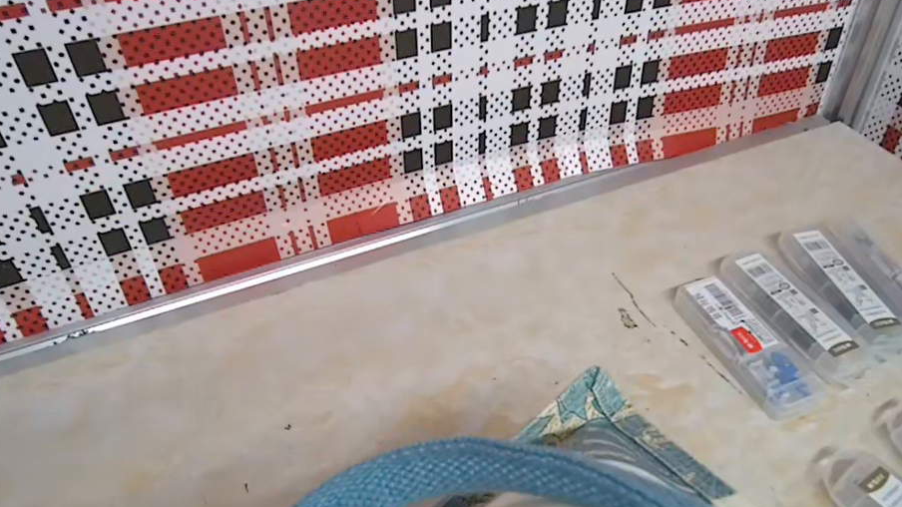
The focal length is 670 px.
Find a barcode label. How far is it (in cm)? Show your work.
Location: (761, 270)
Edges: (745, 255), (847, 351)
Span in pixels = √((847 - 745)² + (351 - 255)²) = 140 px
Actual span ≈ 10.9 cm
Depth = focal length × actual span / span in pixels = 670 × 10.9 / 140 = 52.2 cm
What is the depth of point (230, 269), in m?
0.601
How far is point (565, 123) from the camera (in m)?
0.663
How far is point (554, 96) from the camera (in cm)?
63.8
